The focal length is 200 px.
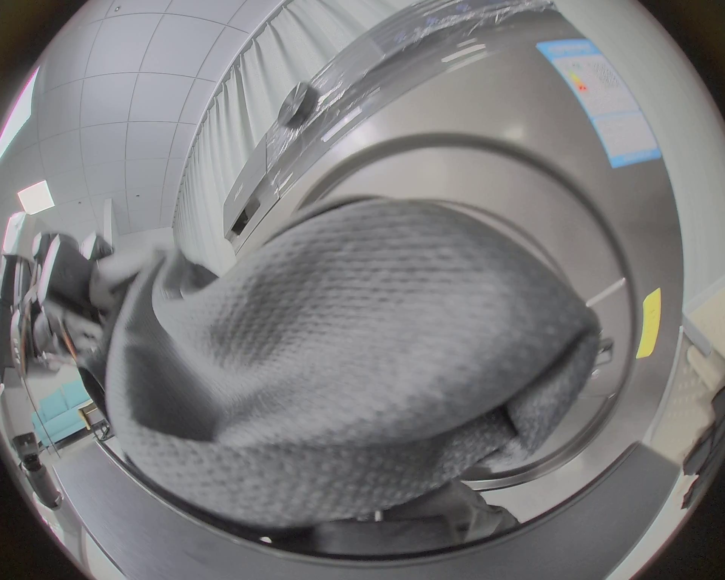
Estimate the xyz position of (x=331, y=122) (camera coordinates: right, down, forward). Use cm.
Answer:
(-3.1, -16.7, 15.8)

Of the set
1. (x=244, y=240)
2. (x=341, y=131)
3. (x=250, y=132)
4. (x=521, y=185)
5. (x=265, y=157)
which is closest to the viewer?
(x=521, y=185)

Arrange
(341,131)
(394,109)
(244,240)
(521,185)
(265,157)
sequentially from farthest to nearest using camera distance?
(244,240) → (265,157) → (341,131) → (394,109) → (521,185)

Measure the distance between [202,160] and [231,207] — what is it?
2.328 metres

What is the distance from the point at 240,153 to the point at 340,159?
148.2 centimetres

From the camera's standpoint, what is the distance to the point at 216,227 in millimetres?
1487

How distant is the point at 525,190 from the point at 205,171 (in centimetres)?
247.8

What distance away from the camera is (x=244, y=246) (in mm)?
322

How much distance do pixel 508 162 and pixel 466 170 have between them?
3.3 cm

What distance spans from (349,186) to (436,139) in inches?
3.68

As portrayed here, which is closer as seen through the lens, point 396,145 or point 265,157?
point 396,145

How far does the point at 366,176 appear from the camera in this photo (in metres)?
0.170

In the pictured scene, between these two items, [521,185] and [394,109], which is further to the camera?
[394,109]

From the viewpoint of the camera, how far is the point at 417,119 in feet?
0.401

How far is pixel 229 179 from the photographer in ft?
3.967

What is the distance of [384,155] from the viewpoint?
15.2cm

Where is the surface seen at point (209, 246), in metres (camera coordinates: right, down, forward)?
(-1.575, -0.449, 1.686)

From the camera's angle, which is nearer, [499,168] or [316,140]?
[499,168]

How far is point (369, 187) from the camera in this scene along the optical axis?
173 millimetres

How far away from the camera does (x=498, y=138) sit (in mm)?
99

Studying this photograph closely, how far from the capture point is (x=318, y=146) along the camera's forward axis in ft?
0.576

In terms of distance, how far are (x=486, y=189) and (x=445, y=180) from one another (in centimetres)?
3.3

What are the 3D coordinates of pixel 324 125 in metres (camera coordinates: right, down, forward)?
(-0.038, -0.168, 0.162)
